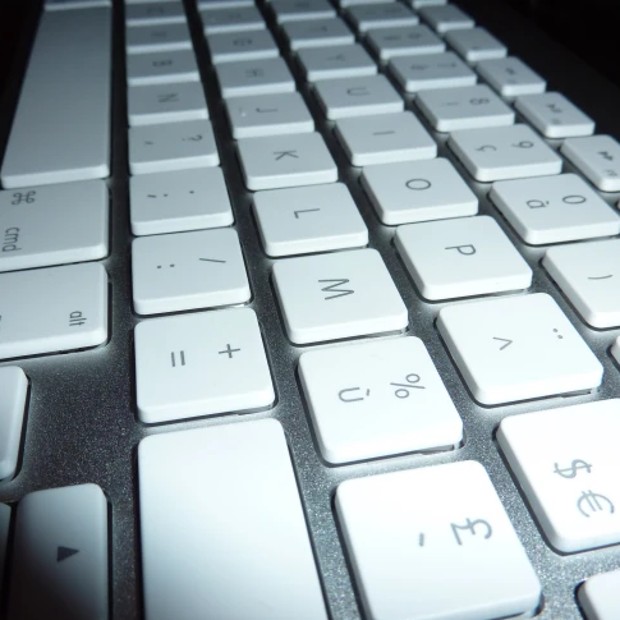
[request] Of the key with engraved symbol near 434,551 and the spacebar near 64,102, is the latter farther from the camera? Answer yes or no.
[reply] yes
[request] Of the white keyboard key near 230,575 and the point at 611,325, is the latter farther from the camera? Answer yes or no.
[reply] yes
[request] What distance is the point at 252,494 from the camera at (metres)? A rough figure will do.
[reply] 0.08 metres
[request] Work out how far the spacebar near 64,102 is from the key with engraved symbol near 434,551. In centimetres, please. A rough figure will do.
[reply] 11 centimetres
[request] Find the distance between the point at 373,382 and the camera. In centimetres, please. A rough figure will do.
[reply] 9 centimetres
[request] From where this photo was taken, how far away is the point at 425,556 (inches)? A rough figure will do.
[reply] 3 inches
